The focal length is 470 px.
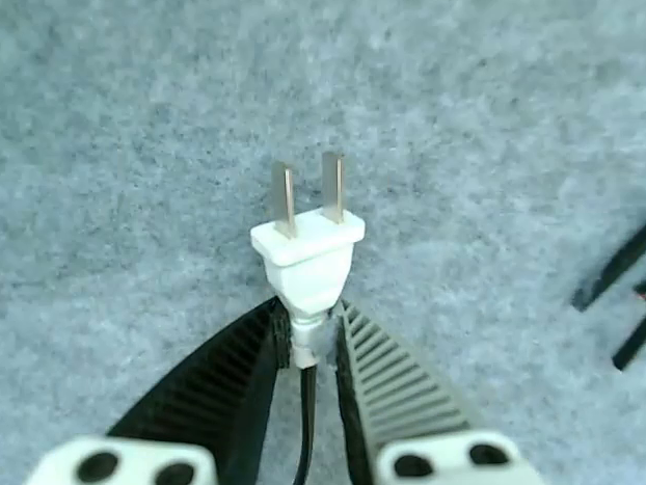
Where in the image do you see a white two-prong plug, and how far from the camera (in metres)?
(307, 258), 0.103 metres

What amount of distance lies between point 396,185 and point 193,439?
70 mm

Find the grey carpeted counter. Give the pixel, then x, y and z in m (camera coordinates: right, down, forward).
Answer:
(114, 117), at (-0.048, -0.029, 0.108)

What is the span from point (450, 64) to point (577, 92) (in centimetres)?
2.9

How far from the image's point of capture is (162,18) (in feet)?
0.325

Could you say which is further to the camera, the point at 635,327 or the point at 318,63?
the point at 635,327

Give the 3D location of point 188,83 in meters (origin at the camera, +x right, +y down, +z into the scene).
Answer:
(-0.030, -0.035, 0.105)

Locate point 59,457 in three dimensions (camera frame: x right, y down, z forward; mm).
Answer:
(-40, 33, 72)

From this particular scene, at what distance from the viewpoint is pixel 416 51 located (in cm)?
10.1

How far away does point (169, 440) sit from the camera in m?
0.080

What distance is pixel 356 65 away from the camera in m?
0.102

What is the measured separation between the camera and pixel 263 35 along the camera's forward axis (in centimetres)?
10.0

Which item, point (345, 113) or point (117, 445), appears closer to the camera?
point (117, 445)

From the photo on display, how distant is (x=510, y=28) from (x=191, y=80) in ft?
0.227

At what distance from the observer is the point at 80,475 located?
7.0 cm

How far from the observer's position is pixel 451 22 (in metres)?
0.099

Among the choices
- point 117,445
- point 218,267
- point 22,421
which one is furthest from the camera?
point 22,421

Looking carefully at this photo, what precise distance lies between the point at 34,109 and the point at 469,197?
0.341 feet

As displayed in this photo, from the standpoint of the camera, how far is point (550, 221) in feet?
0.384
